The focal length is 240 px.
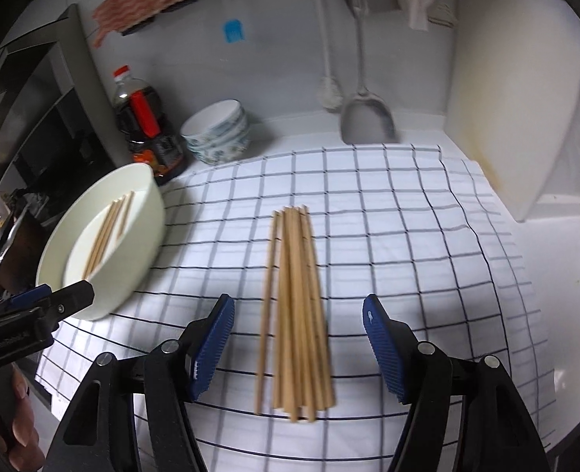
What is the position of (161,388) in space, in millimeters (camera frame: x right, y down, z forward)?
(-39, 45, 54)

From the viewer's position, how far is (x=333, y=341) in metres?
0.20

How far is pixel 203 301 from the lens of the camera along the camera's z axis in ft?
0.83

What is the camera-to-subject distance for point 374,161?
0.34 meters

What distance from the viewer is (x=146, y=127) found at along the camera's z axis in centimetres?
34.7

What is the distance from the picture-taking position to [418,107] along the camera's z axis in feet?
1.29

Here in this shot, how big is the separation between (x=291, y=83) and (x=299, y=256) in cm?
33.3

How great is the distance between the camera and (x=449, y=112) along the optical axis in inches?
14.43

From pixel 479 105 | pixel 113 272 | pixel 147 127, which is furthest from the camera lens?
pixel 147 127

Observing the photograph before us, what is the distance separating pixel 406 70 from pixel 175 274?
52.0cm

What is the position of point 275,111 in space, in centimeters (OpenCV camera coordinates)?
(-3.1, -24.8, 43.6)

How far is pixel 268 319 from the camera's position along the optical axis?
0.749 ft

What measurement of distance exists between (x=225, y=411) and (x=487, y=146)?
1.649 ft

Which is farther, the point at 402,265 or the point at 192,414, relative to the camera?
the point at 402,265

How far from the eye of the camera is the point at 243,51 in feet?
1.11

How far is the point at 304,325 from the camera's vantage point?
8.48 inches

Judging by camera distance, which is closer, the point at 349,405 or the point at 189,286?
the point at 349,405

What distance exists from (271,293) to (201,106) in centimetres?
40.7

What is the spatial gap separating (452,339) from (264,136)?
1.534 feet

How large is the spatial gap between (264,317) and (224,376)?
0.07 meters

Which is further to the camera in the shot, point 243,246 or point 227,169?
point 227,169

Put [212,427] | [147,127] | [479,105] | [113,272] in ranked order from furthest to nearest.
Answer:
[147,127] > [479,105] > [113,272] > [212,427]

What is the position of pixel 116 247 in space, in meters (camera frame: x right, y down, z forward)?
(-0.196, 0.011, 0.221)
